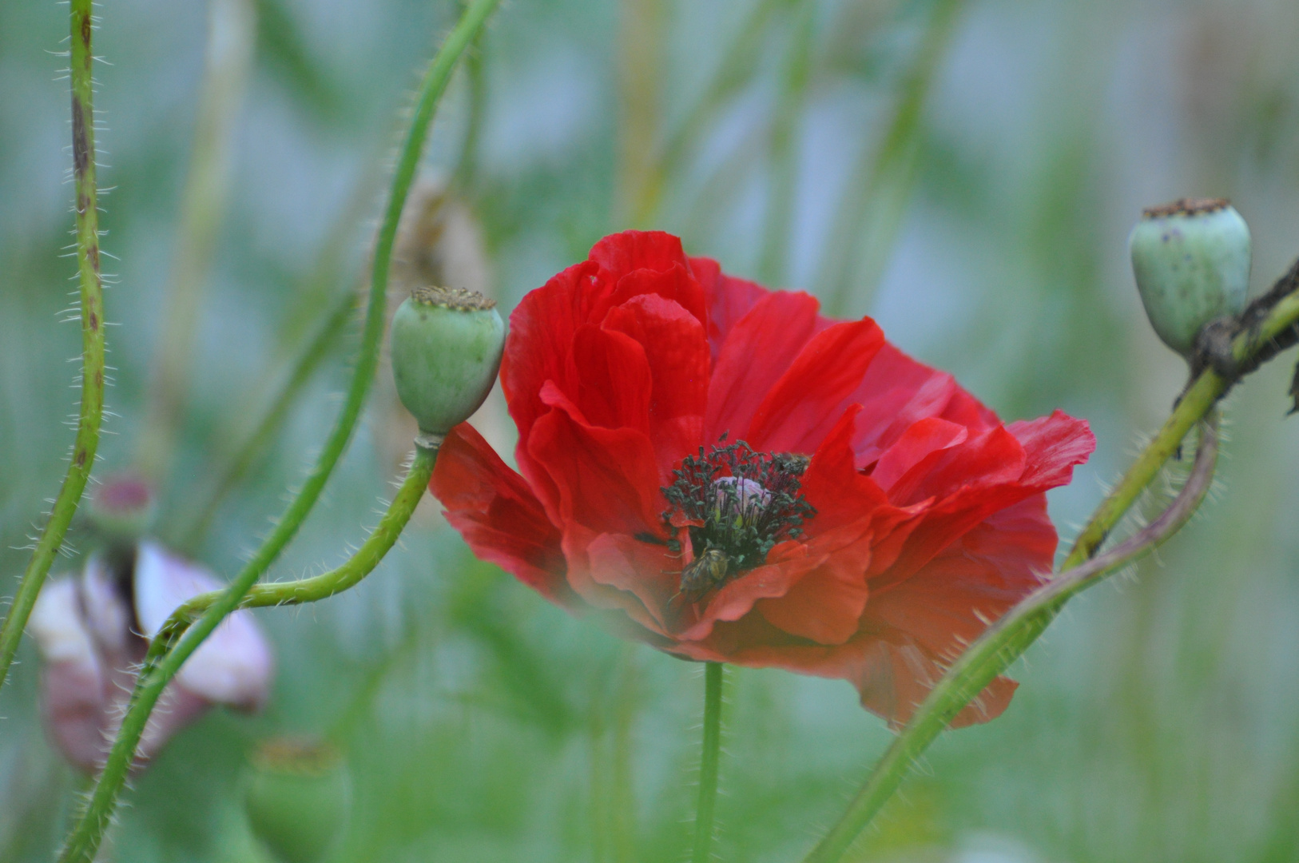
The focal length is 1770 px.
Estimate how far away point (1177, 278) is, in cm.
19.5
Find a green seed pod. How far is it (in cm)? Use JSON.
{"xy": [1190, 267], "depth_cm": 19.3}
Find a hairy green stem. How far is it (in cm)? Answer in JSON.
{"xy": [313, 582], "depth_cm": 19.5}
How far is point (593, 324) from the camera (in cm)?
21.1
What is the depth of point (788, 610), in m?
0.21
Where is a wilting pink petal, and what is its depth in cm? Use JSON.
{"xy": [222, 649], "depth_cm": 26.1}
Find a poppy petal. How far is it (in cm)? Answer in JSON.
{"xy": [668, 371], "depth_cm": 22.1}
